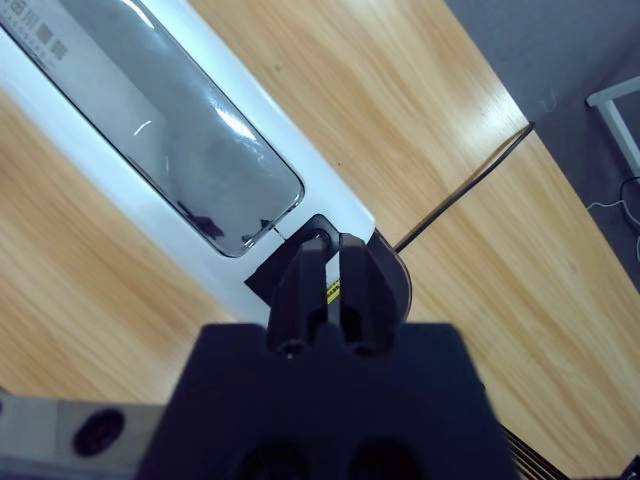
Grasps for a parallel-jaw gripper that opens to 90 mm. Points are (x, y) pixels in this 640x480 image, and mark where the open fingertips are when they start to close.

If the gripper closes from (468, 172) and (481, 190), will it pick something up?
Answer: Yes

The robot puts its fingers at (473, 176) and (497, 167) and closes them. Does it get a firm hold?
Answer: No

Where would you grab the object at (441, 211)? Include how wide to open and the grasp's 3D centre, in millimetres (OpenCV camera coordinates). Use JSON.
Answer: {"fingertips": [[464, 175], [478, 193]], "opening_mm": 31, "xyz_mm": [188, -92, 392]}

